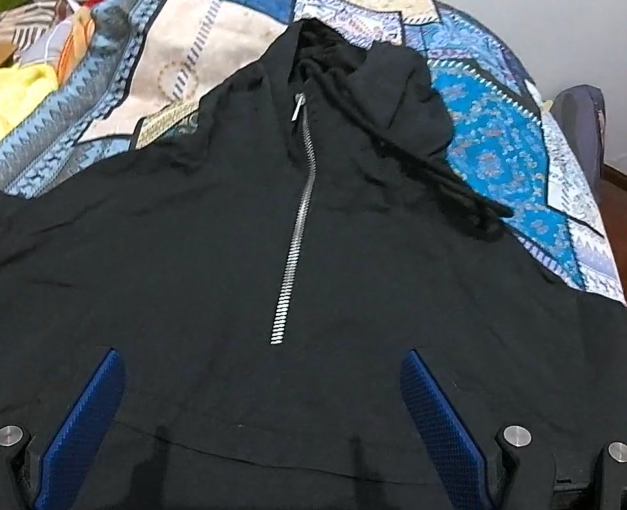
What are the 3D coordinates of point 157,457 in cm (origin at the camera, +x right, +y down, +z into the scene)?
(-6.9, 9.4, 15.7)

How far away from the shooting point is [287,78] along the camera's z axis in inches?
13.91

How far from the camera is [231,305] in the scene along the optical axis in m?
0.220

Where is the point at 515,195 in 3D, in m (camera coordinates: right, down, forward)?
(0.238, -0.068, 0.424)

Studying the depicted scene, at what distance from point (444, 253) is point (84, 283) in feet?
0.791

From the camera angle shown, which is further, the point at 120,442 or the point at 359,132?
the point at 359,132

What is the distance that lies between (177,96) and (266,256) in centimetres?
29.9

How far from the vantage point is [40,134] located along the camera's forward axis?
1.187 feet

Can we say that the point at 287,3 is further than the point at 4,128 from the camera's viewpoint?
Yes

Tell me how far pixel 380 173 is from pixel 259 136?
0.101m

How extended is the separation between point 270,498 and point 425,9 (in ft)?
2.229

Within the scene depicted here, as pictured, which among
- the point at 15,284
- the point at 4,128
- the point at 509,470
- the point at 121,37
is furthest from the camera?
the point at 121,37

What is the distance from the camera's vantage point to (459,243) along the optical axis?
0.286 metres

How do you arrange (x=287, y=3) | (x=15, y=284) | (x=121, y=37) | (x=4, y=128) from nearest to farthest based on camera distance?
(x=15, y=284) < (x=4, y=128) < (x=121, y=37) < (x=287, y=3)

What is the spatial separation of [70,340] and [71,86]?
37.2cm

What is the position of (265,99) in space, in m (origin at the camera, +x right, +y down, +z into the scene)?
(-0.039, -0.134, 0.326)

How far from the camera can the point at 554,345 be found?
263mm

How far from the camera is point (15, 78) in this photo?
0.367 meters

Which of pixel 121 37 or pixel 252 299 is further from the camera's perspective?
pixel 121 37

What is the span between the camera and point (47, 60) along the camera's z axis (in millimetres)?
391

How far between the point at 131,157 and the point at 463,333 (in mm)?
279

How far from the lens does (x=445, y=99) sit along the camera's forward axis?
42.3 centimetres

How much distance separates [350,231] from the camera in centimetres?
26.1
